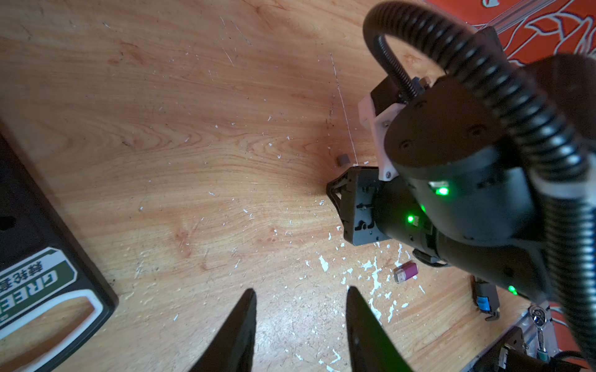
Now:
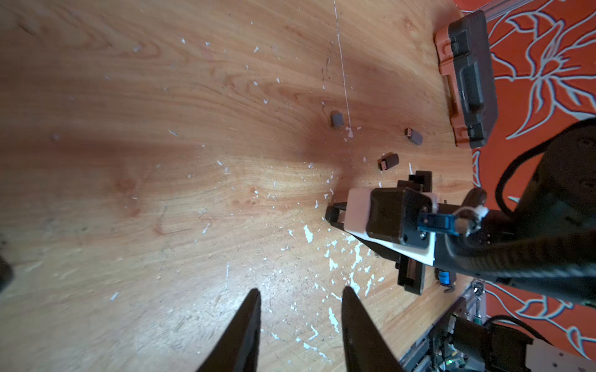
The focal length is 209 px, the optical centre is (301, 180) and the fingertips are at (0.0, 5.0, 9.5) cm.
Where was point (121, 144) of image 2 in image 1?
[178, 207]
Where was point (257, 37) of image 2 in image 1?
[269, 109]
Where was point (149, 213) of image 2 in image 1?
[197, 254]
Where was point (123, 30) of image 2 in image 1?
[178, 129]
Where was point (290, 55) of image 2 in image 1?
[297, 116]
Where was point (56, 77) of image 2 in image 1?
[141, 169]
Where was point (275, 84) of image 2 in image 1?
[286, 141]
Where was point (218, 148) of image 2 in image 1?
[243, 199]
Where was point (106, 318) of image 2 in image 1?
[171, 334]
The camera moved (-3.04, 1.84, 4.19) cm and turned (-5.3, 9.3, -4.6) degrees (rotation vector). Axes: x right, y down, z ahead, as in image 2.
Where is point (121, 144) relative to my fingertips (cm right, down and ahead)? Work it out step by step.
Match in image 1: (178, 207)
Lens distortion: small, but non-square pixels can throw off triangulation
Depth by eye ≈ 14.2 cm
Right of the camera ≈ -12.3 cm
Down from the camera ≈ -2.3 cm
Offset = (right, down, depth) − fingertips = (-12.3, -2.3, 14.2) − (0.0, 5.0, 9.5) = (-12.3, -7.3, 4.7) cm
Between the fingers? no
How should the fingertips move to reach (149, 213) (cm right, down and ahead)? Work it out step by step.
Match in image 1: (197, 254)
Lens distortion: small, but non-square pixels can throw off triangulation
Depth by eye ≈ 15.0 cm
Right of the camera = (x − centre x) × depth / focal length = (149 − 301) × 15.0 / 209 = -10.9 cm
Down from the camera = (y − centre y) × depth / focal length = (213 − 180) × 15.0 / 209 = 2.4 cm
Offset = (right, down, depth) − fingertips = (-10.9, 2.4, 15.0) − (0.0, 5.0, 9.5) = (-10.9, -2.6, 5.5) cm
Between the fingers? no
